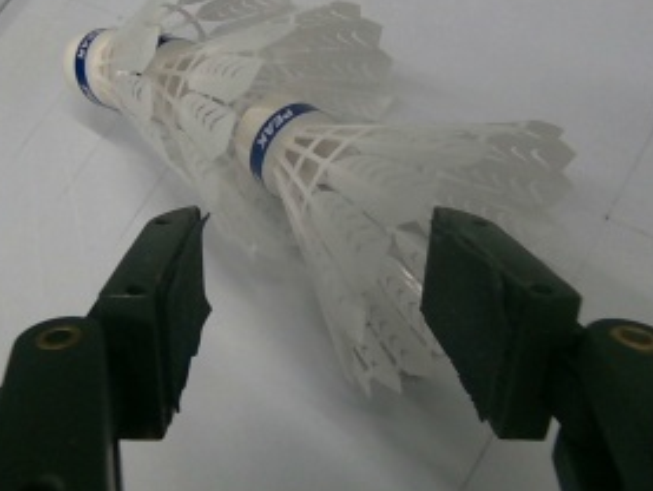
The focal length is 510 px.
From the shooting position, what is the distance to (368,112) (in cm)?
15.7

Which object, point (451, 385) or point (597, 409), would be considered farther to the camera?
point (451, 385)

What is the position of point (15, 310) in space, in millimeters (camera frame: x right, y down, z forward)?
(-103, 22, 160)

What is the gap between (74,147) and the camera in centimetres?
17.6

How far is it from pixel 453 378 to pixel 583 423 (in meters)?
0.064

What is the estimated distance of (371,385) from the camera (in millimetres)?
135

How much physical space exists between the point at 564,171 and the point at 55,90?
17.7cm

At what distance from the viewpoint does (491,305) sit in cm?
8.1

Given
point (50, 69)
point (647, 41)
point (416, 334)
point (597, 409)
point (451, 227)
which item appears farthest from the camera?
point (50, 69)

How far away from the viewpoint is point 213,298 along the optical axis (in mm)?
149

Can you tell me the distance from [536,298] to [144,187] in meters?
0.131

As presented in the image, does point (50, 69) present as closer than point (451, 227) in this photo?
No

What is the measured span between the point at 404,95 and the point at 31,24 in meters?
0.160

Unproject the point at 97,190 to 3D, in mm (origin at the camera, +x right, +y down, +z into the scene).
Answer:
(-78, -19, 169)

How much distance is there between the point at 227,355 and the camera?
0.470 ft

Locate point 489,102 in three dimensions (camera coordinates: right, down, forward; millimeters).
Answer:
(47, -42, 154)

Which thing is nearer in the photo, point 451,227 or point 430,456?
point 451,227

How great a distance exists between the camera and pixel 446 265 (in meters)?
0.094

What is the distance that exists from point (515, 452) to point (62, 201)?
15.6 cm

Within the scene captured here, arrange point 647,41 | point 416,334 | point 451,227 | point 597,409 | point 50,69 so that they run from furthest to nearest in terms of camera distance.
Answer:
point 50,69
point 647,41
point 416,334
point 451,227
point 597,409

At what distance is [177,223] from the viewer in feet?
0.311

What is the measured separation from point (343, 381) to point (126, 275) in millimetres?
76

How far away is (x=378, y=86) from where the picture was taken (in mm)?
158
